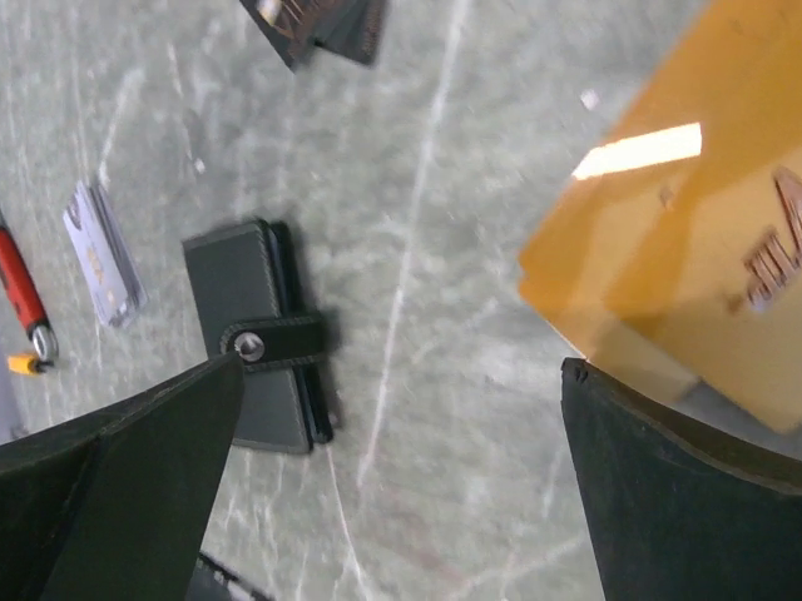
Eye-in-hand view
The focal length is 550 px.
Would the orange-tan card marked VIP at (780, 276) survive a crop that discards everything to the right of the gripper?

No

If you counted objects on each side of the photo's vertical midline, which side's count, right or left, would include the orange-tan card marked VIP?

Right

